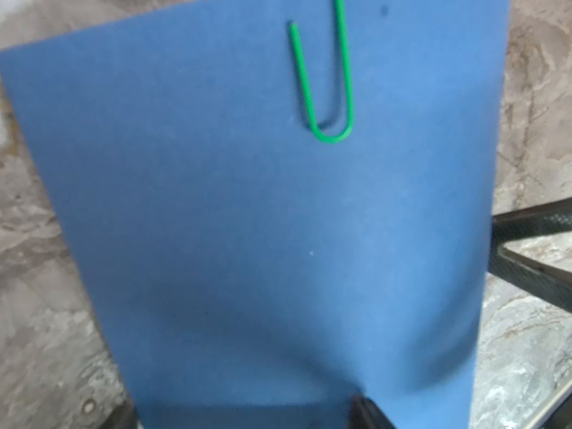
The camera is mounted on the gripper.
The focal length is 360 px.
The camera is separated from the green paperclip at (325, 45) by 9.2 cm.
The surface at (542, 175) is at a depth of 18.1 cm.
distance from the surface at (10, 293) to the green paperclip at (325, 45) is roughly 8.9 cm
Along the optical axis, the surface at (204, 367) is offset behind the surface at (10, 293) by 2.9 cm.
In this image, the depth of the surface at (24, 237) is roughly 6.9 cm.
